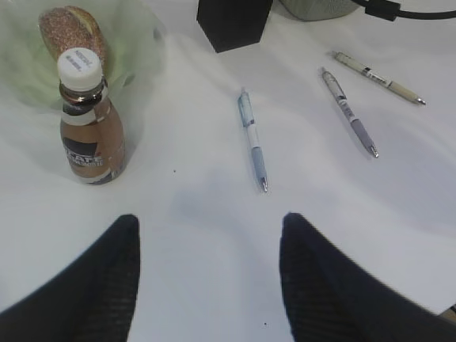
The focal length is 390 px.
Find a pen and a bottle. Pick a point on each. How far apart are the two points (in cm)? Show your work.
Pen: at (333, 86), depth ≈ 53.7 cm
Bottle: at (90, 123), depth ≈ 33.3 cm
Gap in the image plane ≈ 28.1 cm
Depth gap = 53.7 − 33.3 = 20.4 cm
Straight-line distance = √(gap in the image plane² + depth gap²) = √(28.1² + 20.4²) = 34.7 cm
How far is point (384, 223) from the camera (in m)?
0.442
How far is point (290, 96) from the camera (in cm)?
52.3
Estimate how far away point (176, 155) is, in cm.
45.2
